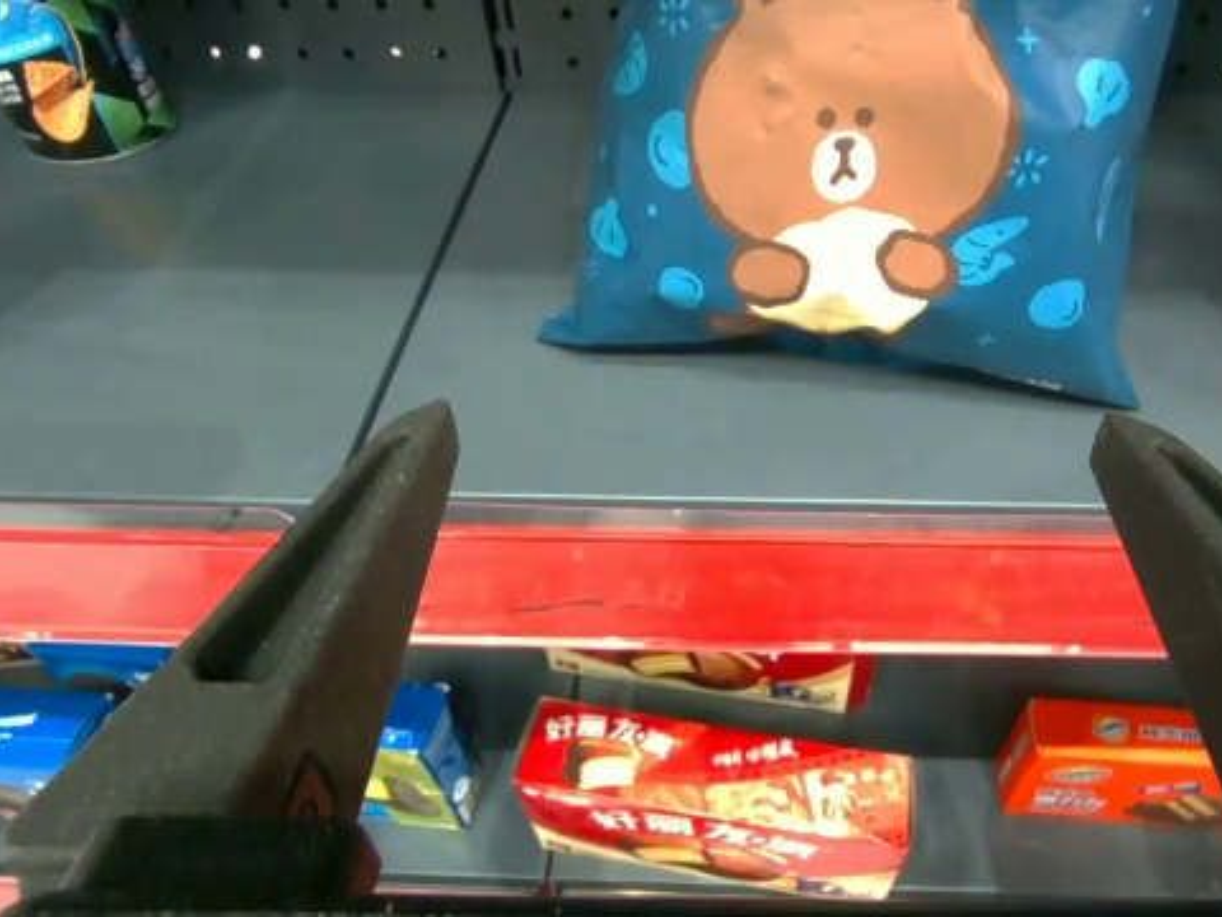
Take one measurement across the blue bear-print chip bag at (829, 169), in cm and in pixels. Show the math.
Real span ≈ 16.1 cm
Edges: (599, 145), (1133, 201)
Span in pixels = √((1133 − 599)² + (201 − 145)²) = 537 px
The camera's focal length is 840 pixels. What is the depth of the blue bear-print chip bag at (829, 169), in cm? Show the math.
Distance = focal length × real span ÷ span in pixels = 840 × 16.1 ÷ 537 = 25.2 cm
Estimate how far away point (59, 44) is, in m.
0.363
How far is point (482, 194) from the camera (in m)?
0.390
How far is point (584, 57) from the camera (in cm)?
44.6
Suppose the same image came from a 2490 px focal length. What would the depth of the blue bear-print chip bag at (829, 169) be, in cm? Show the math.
Distance = focal length × real span ÷ span in pixels = 2490 × 16.1 ÷ 537 = 74.7 cm
